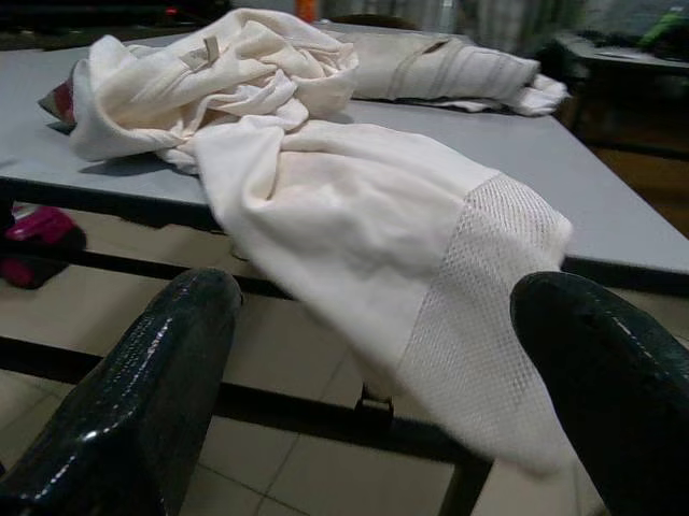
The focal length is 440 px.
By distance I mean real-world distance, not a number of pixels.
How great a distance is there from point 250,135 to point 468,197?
134 mm

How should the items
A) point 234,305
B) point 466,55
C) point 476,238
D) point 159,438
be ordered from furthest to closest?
point 466,55 > point 476,238 > point 234,305 > point 159,438

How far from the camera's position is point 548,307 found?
8.7 centimetres

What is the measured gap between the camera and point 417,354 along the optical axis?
0.623ft

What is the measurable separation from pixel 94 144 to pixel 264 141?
0.329ft

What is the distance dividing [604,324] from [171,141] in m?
0.254

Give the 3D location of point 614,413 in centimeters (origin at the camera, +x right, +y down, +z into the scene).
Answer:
(4.4, 2.6, 7.0)

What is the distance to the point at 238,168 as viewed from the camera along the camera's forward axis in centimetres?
23.7

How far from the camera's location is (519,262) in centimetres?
18.0

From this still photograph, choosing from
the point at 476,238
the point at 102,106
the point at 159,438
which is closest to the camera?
the point at 159,438

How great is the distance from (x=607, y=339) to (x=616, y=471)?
2.2cm

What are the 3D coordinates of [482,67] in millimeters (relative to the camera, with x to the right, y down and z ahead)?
(151, -204, 472)

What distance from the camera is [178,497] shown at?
6.9cm

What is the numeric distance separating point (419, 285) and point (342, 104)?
0.794 feet

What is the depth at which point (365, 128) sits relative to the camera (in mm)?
297

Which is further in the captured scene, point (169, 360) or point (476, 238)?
point (476, 238)

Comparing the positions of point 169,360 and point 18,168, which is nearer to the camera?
point 169,360

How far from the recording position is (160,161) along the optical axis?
10.88 inches

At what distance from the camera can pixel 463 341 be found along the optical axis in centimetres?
18.5

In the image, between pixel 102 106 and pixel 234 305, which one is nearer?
pixel 234 305

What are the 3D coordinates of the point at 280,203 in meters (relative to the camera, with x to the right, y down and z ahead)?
(-0.031, -0.025, 0.213)

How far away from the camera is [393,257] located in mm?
195

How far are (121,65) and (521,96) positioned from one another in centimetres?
40.5
